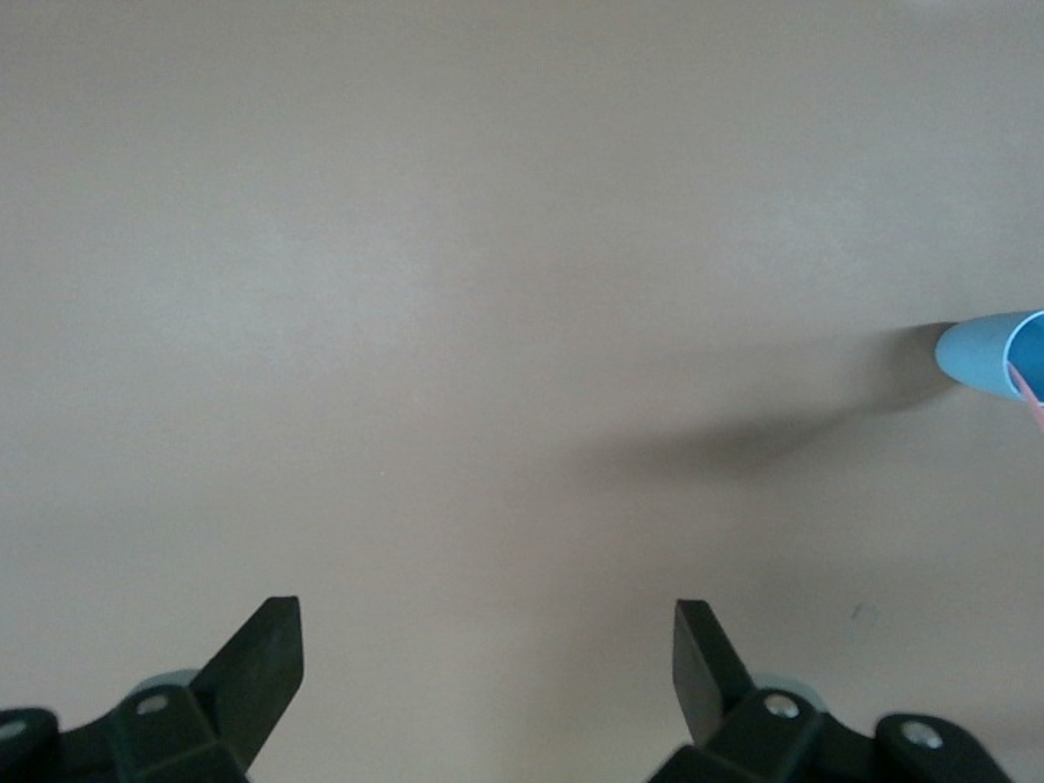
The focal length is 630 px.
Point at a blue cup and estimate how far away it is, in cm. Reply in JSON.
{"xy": [976, 349], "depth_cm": 53.9}
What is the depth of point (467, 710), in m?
0.647
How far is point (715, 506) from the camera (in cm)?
62.3
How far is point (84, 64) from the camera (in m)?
0.561
